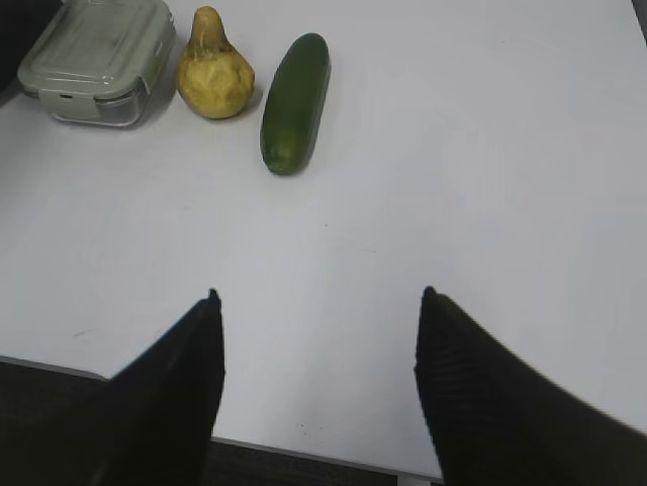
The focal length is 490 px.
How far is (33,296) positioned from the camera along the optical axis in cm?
35.3

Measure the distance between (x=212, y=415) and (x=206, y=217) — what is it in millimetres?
301

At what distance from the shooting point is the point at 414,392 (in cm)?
32.2

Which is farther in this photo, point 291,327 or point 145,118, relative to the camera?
point 145,118

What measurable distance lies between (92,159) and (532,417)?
432 mm

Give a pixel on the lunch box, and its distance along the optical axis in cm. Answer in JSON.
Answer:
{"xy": [99, 59], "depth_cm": 41.1}

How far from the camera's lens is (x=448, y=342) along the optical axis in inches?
3.80

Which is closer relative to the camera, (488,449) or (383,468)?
(488,449)

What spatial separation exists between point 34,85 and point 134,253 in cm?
16.0

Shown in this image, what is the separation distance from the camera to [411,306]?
0.357 metres

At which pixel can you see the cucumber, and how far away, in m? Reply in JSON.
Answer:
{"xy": [295, 99], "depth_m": 0.426}

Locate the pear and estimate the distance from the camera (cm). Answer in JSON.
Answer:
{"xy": [214, 71], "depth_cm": 41.5}

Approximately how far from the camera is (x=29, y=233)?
1.255 feet

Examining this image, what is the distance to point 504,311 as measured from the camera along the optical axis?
35.6cm

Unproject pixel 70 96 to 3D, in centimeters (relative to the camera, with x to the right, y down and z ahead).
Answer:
(-20.3, -10.1, 39.7)

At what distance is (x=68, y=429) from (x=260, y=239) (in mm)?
319

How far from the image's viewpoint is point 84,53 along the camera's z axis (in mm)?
414

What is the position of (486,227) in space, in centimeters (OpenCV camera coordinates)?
(12.9, 0.2, 39.8)

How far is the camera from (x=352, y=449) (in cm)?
30.1

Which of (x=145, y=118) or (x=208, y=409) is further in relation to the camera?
(x=145, y=118)
